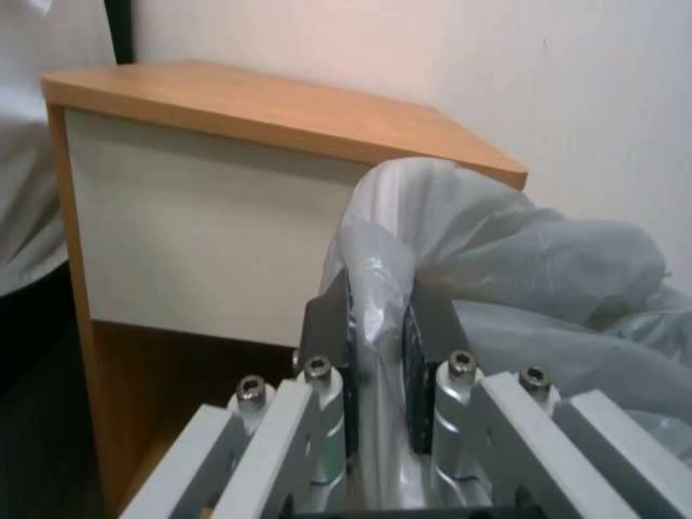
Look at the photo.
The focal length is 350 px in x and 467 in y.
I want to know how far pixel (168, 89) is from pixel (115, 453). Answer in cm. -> 32.4
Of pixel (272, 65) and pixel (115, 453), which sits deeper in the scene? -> pixel (272, 65)
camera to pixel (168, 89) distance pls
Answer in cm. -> 31.1
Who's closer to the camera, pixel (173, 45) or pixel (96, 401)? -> pixel (96, 401)
